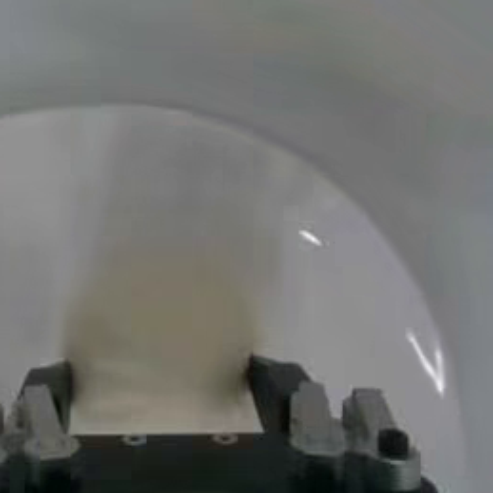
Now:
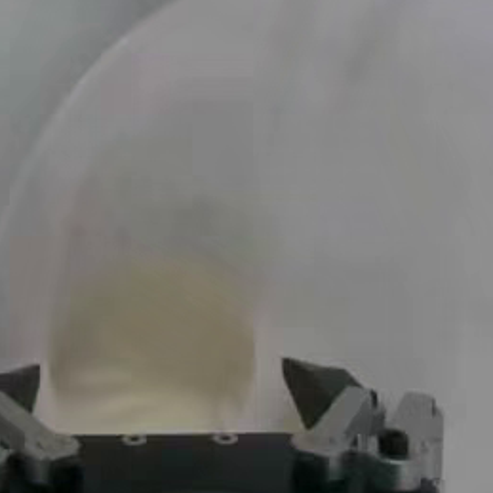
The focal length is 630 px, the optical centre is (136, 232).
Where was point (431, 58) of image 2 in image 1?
[189, 213]
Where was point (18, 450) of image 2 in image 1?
on the gripper
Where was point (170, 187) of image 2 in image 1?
out of view
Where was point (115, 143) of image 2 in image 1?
out of view
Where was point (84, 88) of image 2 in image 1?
out of view
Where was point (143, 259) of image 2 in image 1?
out of view
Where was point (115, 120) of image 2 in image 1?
out of view
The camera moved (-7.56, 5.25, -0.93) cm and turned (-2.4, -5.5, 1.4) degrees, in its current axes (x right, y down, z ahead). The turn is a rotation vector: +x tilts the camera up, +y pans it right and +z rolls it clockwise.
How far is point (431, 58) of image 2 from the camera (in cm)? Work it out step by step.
Match in image 1: (189, 213)
Lens distortion: small
Without the rotation = (189, 213) rotated by (2.4, 5.5, -1.4) degrees = (250, 184)
Parallax in x = 250 - 431 = -181 px
Pixels from centre = 250 - 136 = 114 px
Depth = (focal length * move right - pixels from centre * move ahead) / parallax = (630 * (-7.56) - 114 * (-0.93)) / (-181) = (-4762.8 - (-106.02)) / (-181) = -4656.78 / (-181) = 25.7 cm
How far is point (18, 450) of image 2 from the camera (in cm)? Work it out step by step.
Match in image 1: it moves with the camera, so can't triangulate
Estimated depth: about 15.3 cm
